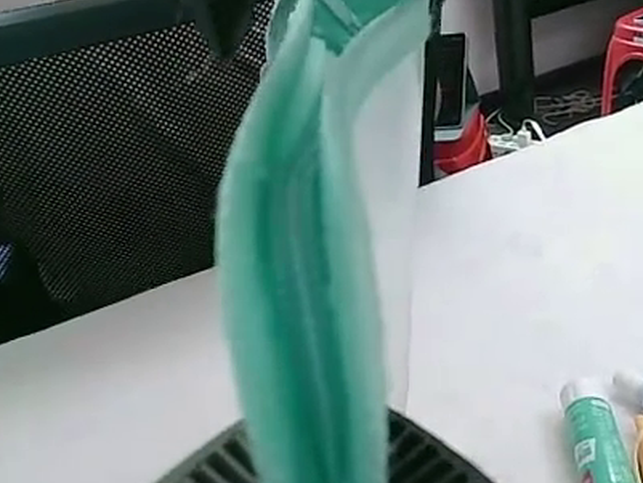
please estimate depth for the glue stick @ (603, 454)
Approx. 26.4 cm.
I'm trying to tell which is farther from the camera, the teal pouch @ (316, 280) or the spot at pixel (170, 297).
The spot at pixel (170, 297).
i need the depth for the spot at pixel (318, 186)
Approx. 10.5 cm.
